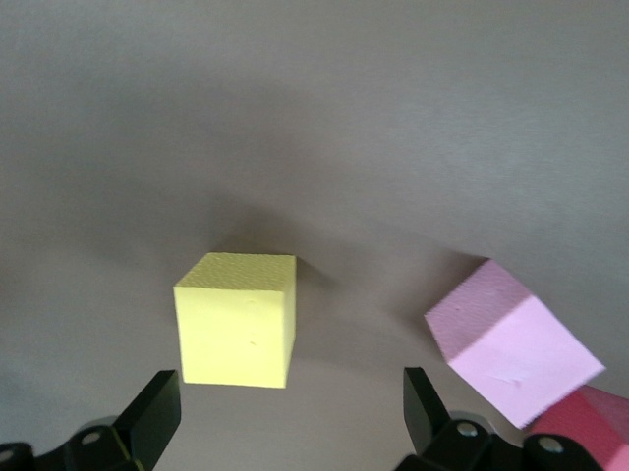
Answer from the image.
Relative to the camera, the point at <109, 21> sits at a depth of 22.3 centimeters.
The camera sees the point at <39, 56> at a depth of 23.0 centimeters.
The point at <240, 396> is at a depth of 29.5 centimeters.
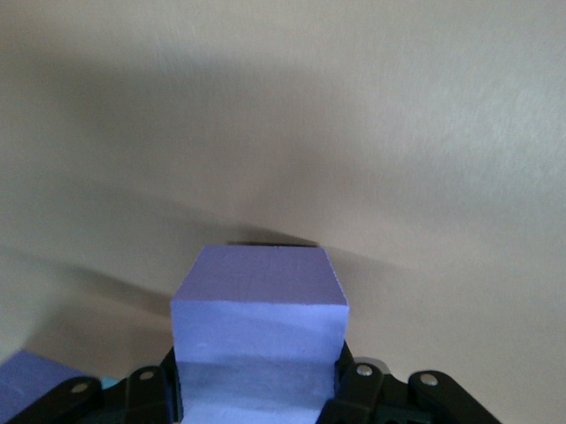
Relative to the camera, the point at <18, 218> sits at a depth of 19.6 centimeters.
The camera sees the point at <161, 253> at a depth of 19.0 centimeters.
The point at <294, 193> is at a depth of 17.0 centimeters.
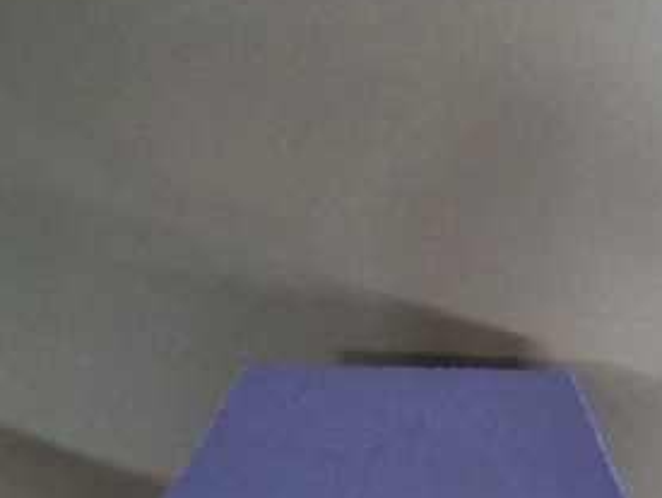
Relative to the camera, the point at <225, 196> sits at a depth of 19.0 centimeters.
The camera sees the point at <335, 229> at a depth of 18.5 centimeters.
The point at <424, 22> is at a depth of 17.0 centimeters.
